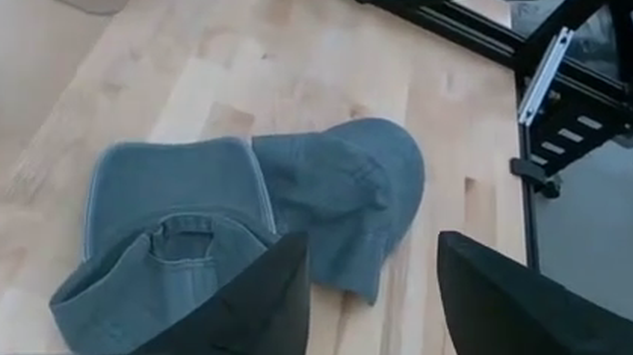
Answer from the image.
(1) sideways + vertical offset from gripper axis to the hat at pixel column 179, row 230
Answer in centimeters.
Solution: 14.2 cm left / 15.6 cm down
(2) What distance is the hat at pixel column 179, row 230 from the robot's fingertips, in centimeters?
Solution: 36.7 cm
